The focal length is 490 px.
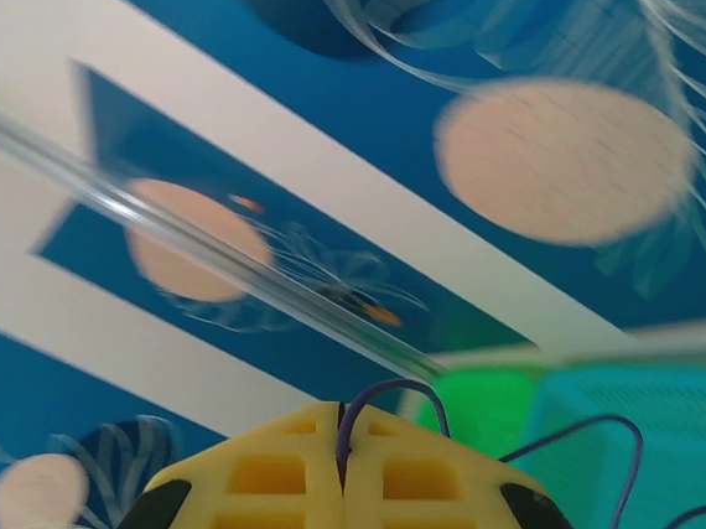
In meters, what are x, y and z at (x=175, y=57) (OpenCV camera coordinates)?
(-0.152, -0.177, 0.405)

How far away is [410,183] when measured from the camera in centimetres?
43.5

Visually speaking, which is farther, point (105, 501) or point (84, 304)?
point (84, 304)

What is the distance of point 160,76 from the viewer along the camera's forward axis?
436mm

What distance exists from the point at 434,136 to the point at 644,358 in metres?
0.36

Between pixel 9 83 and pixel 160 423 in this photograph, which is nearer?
pixel 9 83

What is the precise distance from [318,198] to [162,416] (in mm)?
403

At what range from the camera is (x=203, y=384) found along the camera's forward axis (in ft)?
2.35

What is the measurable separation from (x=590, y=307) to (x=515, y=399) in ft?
0.86

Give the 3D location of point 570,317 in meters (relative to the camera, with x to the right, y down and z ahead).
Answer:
(0.236, 0.058, 0.535)

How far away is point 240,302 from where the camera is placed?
76.5cm

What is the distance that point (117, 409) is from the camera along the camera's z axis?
661mm

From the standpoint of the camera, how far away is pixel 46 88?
53.9cm

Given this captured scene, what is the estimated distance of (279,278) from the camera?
770mm

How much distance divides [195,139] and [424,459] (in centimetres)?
49.8

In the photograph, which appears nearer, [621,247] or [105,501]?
[621,247]

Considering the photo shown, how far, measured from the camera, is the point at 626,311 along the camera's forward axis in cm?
48.3

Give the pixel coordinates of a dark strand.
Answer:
(396,384)
